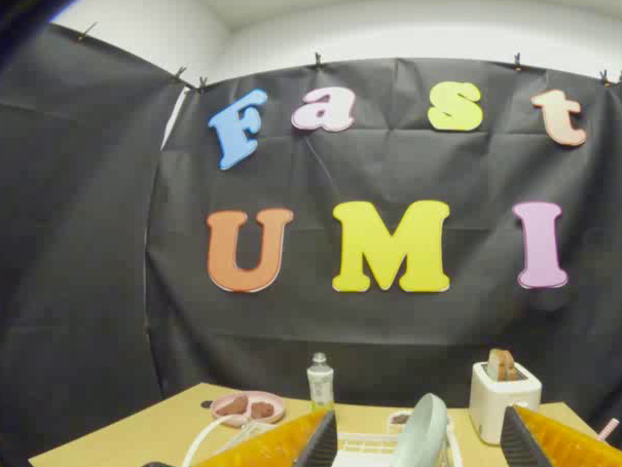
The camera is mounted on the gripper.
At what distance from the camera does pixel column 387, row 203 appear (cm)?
about 100.6 centimetres
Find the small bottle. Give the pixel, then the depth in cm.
column 320, row 382, 69.0 centimetres
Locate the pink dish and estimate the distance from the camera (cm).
column 249, row 408, 78.4 centimetres
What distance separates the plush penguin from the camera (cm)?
not in frame
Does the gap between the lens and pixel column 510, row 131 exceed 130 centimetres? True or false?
false
